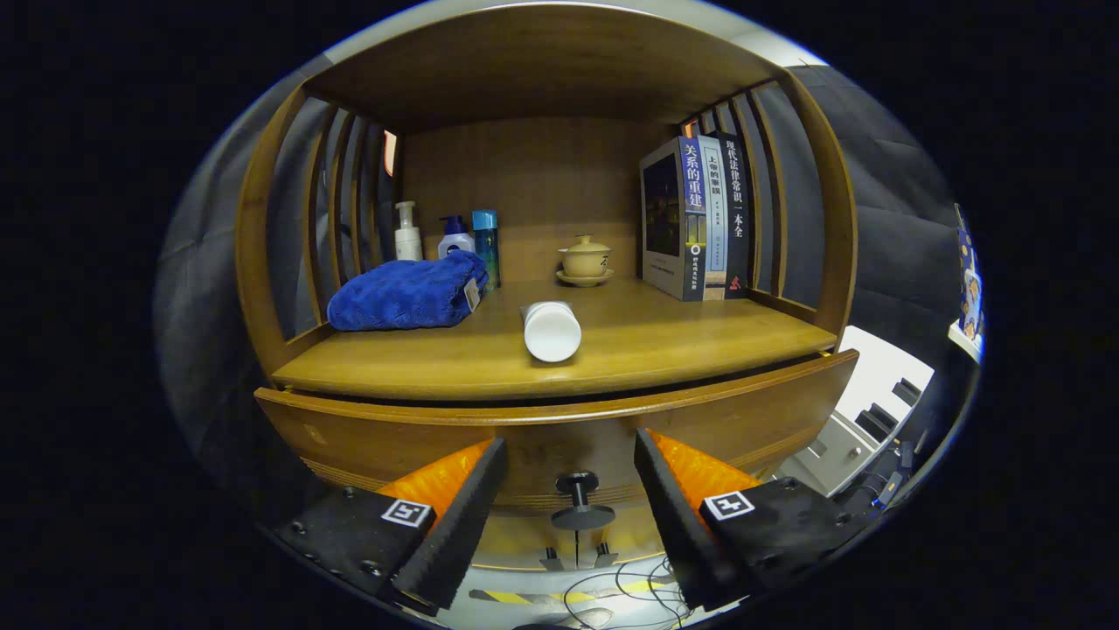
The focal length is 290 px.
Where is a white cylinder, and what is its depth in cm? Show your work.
Location: (551, 330)
Opposite edges: (523, 334), (580, 329)
Span in the image = √((580 - 523)² + (334 - 329)²) = 57 px
Actual span ≈ 3.8 cm
Distance = focal length · actual span / span in the image = 290 · 3.8 / 57 = 19.3 cm
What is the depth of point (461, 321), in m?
0.295
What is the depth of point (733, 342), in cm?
21.3
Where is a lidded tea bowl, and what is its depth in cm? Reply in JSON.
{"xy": [585, 259], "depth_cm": 41.1}
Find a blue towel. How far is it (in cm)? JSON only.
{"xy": [406, 293], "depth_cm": 25.7}
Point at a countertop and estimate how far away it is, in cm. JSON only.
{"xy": [664, 341], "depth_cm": 22.4}
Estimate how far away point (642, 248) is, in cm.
51.0
